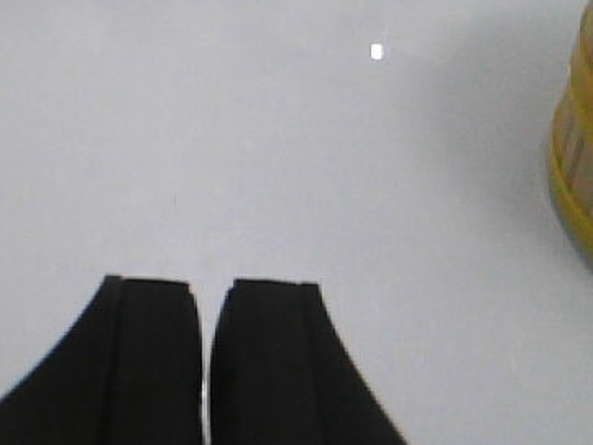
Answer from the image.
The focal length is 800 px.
<question>If you measured from the camera, how much farther would the spot at pixel [353, 119] be than the spot at pixel [273, 263]? [inches]</question>
<answer>3.0</answer>
<question>What distance separates the spot at pixel [46, 137] from the camera? [inches]</question>
<answer>18.6</answer>
<question>I'd like the distance from the camera to the spot at pixel [424, 73]. [inches]</question>
<answer>20.3</answer>
